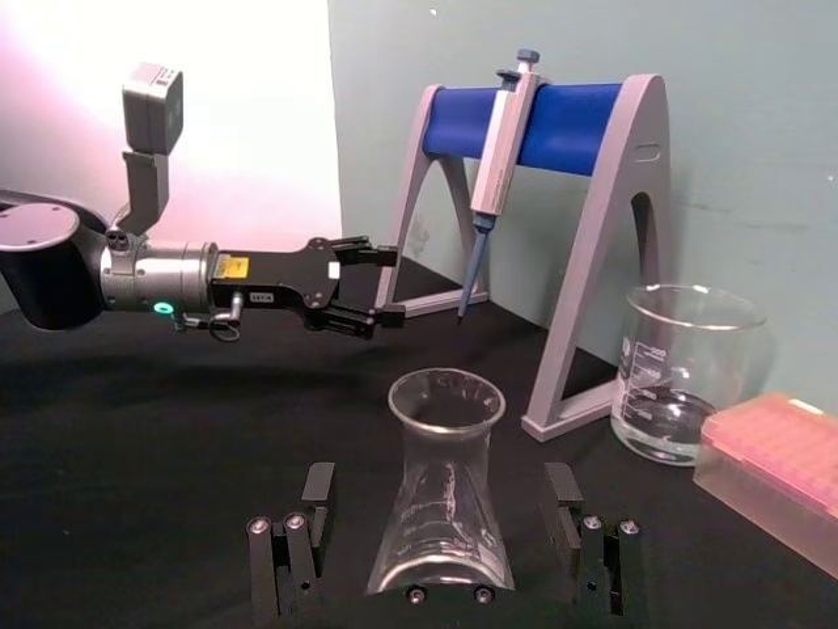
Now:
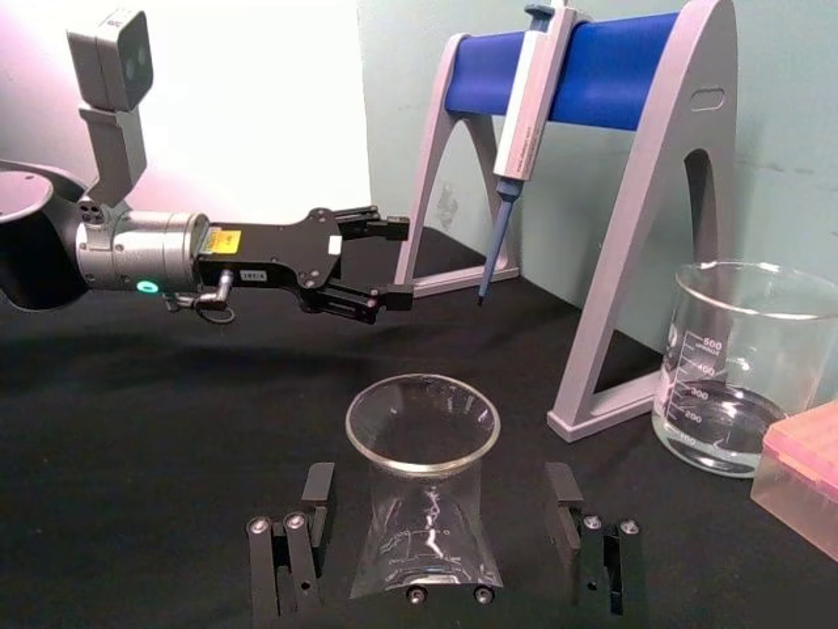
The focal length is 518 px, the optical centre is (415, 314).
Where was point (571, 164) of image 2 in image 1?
[534, 201]
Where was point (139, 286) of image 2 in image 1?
[156, 307]
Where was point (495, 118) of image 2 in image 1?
[467, 160]
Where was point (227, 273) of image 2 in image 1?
[238, 295]
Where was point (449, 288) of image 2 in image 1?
[428, 311]
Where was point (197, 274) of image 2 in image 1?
[210, 296]
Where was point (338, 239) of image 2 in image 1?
[336, 265]
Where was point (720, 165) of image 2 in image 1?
[659, 206]
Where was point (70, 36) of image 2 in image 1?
[125, 92]
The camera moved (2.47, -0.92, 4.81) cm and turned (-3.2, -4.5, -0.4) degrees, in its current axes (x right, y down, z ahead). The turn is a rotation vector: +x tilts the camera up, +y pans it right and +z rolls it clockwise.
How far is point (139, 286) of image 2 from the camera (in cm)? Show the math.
Same point in image 1: (156, 307)
Lens distortion: small
With the camera's turn undone = (156, 307) rotated by (3.2, 4.5, 0.4) degrees = (205, 277)
Parallax in x = 205 - 139 = 66 px
Pixels from centre = 205 - 415 = -210 px
Depth = (focal length · move right - pixels from centre · move ahead) / parallax = (518 · 2.47 - (-210) · 4.81) / 66 = (1279.46 - (-1010.1)) / 66 = 2289.56 / 66 = 34.7 cm
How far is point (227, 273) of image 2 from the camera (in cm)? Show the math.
Same point in image 1: (238, 295)
Lens distortion: small
With the camera's turn undone = (238, 295) rotated by (3.2, 4.5, 0.4) degrees = (282, 266)
Parallax in x = 282 - 227 = 55 px
Pixels from centre = 282 - 415 = -133 px
Depth = (focal length · move right - pixels from centre · move ahead) / parallax = (518 · 2.47 - (-133) · 4.81) / 55 = (1279.46 - (-639.73)) / 55 = 1919.19 / 55 = 34.9 cm
